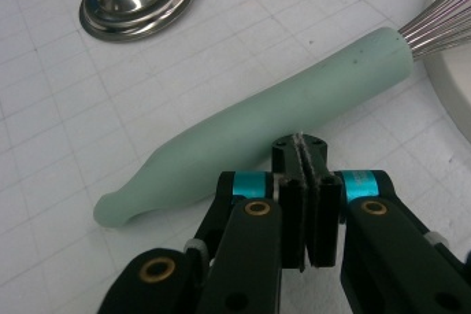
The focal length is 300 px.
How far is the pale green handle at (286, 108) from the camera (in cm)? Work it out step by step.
Real size ≈ 13.2 cm
Opposite edges: (98, 221), (403, 40)
Apparent size = √((403 - 98)² + (221 - 40)²) = 355 px
Distance from the camera = focal length × real size / apparent size = 300 × 13.2 / 355 = 11.2 cm
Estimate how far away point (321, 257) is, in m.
0.076
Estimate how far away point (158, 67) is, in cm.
15.2
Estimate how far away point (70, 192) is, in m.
0.124
